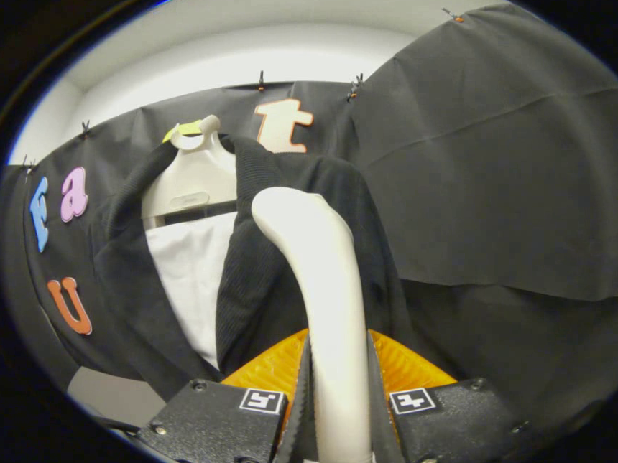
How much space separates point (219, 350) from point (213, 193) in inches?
7.63

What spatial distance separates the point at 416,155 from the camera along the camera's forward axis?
1.609 feet

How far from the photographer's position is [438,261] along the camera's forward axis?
45.0 cm

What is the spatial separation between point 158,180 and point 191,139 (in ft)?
0.23

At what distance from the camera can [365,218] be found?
25.4cm

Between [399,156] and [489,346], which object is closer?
[489,346]

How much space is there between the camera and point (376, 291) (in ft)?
0.78

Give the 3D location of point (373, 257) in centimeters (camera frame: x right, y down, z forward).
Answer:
(6.9, 3.2, 24.2)

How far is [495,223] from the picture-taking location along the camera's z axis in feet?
1.06

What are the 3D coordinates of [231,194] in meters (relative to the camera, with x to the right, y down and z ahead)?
(-0.086, -0.046, 0.240)

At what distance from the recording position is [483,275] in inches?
13.93

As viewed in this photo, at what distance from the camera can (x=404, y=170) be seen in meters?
0.54

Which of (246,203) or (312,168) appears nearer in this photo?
(246,203)

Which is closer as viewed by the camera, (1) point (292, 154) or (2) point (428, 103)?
(1) point (292, 154)

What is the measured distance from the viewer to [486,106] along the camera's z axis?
0.28 m

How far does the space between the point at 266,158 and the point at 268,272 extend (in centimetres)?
13.9

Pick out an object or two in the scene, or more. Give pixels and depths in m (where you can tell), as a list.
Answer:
- white ceiling band (251, 57)
- white shirt (193, 278): 0.223 m
- dark knitted jacket (279, 265): 0.219 m
- garment steamer (325, 301): 0.119 m
- cream hanger (193, 175)

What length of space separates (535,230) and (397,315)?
29.2 cm
